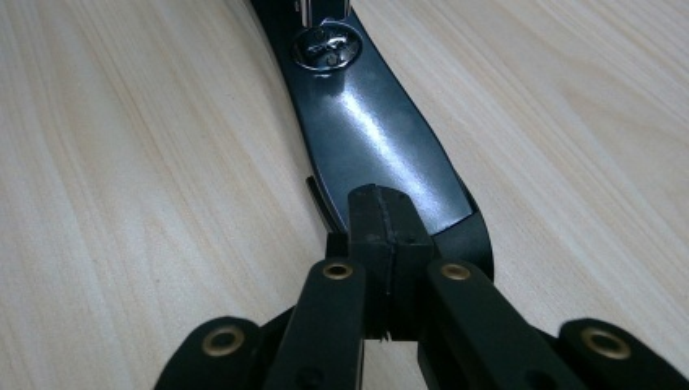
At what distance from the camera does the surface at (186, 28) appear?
About 0.160m
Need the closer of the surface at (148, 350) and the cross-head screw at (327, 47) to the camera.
The surface at (148, 350)
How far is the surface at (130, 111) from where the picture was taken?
About 0.143m
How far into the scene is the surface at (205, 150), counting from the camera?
About 0.138m
